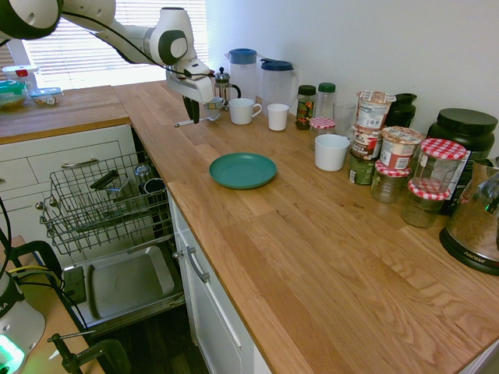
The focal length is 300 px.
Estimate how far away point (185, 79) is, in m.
0.920
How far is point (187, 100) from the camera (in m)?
0.997
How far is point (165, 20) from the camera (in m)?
0.784
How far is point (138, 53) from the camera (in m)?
0.796
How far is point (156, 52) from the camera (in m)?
0.773
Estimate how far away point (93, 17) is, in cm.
57.0
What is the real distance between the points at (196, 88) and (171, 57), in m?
0.142
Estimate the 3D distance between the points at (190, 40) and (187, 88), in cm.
14.4
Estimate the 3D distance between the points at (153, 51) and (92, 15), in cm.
21.5
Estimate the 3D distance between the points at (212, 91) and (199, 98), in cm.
4.7
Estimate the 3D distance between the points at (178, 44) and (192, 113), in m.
0.259
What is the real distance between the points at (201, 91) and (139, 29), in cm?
22.0
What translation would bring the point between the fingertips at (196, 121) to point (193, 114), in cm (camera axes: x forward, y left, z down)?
-3.3, 0.2, -1.4
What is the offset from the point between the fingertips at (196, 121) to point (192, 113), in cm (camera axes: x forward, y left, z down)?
-3.1, 0.8, -2.0
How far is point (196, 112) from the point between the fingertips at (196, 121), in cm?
4.1
